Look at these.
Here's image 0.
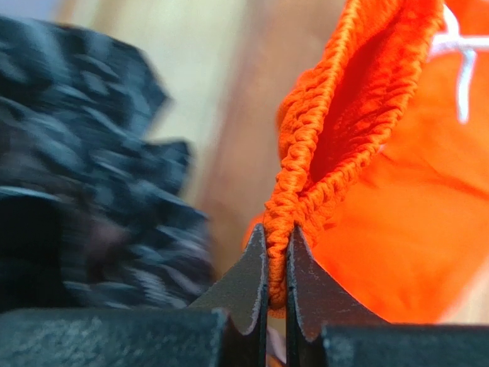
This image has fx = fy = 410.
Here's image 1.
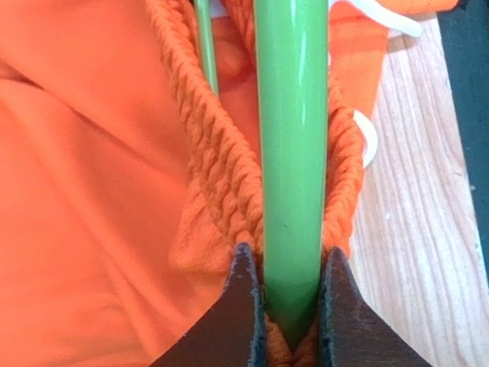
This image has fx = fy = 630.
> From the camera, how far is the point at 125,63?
27.7 centimeters
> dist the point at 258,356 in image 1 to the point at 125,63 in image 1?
21.2 centimeters
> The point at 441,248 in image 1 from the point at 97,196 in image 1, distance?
15.4 centimeters
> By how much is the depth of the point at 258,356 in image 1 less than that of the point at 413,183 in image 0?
33.5 centimeters
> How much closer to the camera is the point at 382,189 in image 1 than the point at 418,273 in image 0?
12.8 centimeters
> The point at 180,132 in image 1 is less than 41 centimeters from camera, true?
yes
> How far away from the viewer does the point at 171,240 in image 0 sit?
40.5 centimeters
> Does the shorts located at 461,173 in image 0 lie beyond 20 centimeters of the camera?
yes
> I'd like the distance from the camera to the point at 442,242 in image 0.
40.9 centimeters
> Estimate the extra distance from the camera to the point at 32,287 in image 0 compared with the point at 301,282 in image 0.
13.8 centimeters
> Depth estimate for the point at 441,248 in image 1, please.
27.9 centimeters
